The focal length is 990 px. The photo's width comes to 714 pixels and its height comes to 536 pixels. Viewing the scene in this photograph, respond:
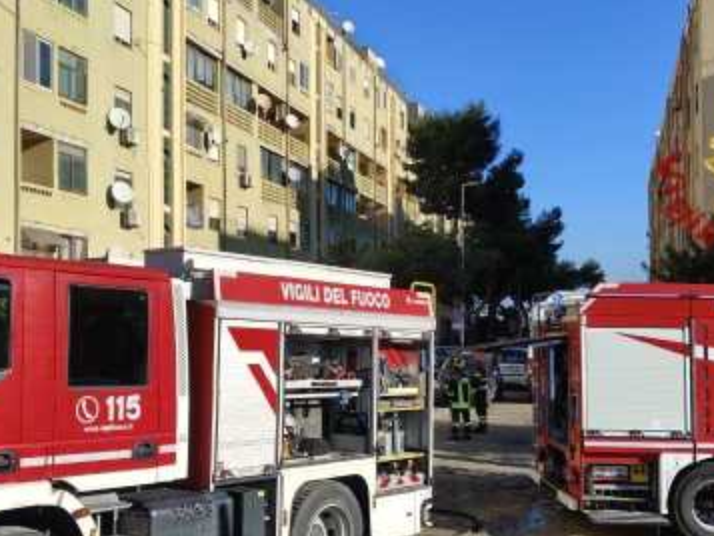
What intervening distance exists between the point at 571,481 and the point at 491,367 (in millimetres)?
25644

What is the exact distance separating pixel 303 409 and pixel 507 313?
50573mm

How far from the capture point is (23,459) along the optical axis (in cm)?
619

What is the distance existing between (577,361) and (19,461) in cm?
676

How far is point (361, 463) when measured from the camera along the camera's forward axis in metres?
9.10

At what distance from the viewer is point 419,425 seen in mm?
10217

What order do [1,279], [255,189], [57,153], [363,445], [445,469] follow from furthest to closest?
[255,189], [57,153], [445,469], [363,445], [1,279]

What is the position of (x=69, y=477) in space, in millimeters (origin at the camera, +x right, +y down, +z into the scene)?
(-1907, 1384, 6482)

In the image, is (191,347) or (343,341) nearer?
(191,347)

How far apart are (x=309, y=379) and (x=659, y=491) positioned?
436cm

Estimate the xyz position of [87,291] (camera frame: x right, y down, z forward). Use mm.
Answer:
(-1860, 158, 6776)

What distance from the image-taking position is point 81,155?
2568 cm

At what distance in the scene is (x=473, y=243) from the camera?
52.4 meters

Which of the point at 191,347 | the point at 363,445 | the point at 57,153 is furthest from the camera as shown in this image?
the point at 57,153

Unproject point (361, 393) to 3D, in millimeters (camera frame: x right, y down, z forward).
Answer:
(36, 1189, 9418)

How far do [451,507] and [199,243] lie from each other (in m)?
21.7

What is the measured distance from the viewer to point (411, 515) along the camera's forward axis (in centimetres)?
977

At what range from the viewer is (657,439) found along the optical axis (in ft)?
35.7

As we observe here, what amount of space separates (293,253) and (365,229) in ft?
48.6

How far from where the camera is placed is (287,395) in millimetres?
8515

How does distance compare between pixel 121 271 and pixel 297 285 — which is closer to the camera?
pixel 121 271

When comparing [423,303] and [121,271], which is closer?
[121,271]

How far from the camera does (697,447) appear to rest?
35.6 feet
